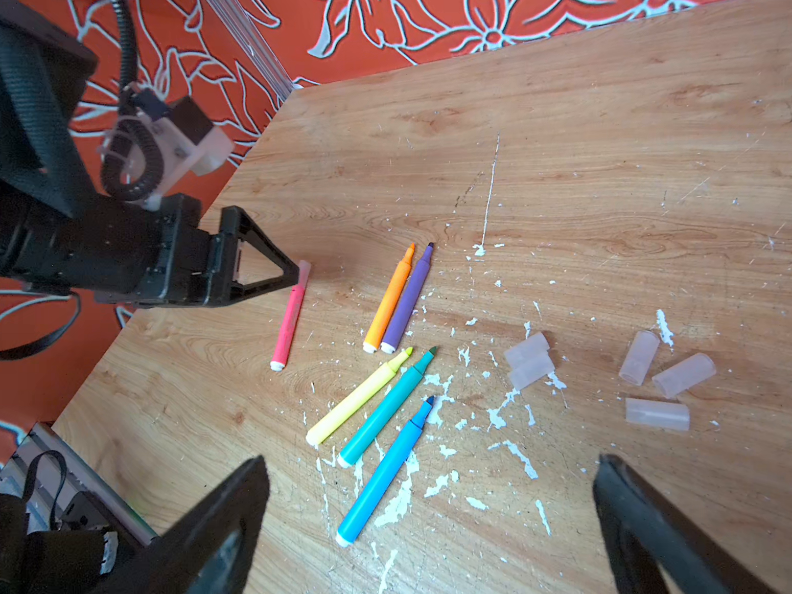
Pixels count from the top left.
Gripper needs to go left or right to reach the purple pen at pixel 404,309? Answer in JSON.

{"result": "left"}

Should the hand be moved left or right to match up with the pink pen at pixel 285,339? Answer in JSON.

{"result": "left"}

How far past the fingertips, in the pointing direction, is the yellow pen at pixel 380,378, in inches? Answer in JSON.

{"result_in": 7.5}

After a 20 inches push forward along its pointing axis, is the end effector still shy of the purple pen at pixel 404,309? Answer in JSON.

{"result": false}

